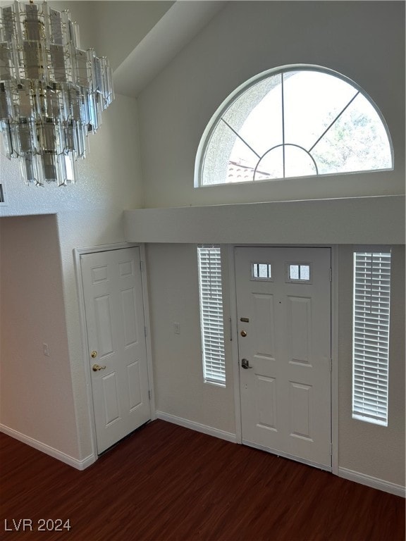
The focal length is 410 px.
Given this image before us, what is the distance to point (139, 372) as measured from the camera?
4.65m

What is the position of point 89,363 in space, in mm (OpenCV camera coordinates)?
(-1110, 904, 4031)

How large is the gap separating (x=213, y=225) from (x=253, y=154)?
0.78 metres

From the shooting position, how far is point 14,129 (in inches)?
70.6

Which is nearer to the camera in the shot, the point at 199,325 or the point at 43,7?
the point at 43,7

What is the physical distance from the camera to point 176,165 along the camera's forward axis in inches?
167

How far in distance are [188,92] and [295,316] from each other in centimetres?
238

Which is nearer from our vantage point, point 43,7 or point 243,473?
point 43,7

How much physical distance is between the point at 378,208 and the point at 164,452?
10.3 ft

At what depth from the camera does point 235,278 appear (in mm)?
4027

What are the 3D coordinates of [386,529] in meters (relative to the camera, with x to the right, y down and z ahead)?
(1.37, 1.94, 3.09)

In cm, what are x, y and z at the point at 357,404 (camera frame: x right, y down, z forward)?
(133, 115, 355)

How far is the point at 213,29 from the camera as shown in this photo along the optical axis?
3768mm

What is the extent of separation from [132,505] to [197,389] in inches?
51.9

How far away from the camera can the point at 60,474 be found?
3.97 metres

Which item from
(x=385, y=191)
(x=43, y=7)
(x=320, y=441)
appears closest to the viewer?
(x=43, y=7)

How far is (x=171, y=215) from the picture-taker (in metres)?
3.96

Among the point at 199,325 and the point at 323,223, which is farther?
the point at 199,325

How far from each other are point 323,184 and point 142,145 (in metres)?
2.06

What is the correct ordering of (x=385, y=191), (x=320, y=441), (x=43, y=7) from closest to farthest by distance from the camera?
(x=43, y=7) → (x=385, y=191) → (x=320, y=441)

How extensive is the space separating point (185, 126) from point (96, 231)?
1365 mm

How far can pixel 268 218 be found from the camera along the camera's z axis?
3.41m

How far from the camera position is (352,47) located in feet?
10.3
